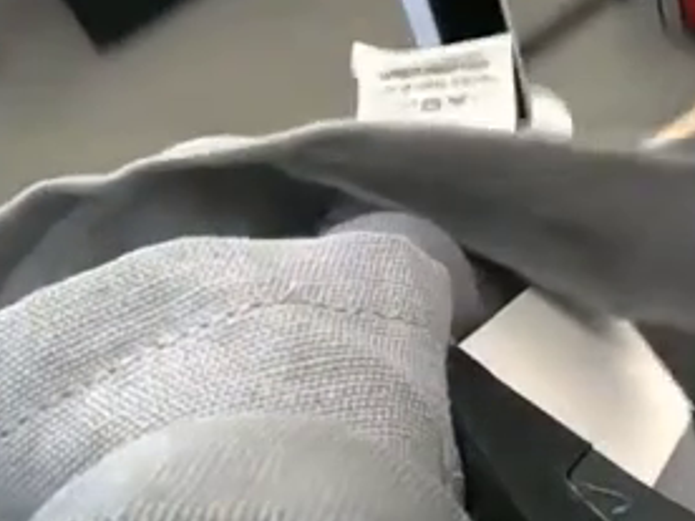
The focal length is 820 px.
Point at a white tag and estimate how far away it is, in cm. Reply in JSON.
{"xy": [436, 79], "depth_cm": 13.9}
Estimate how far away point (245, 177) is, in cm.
11.7
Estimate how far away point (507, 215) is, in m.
0.116
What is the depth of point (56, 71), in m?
2.476
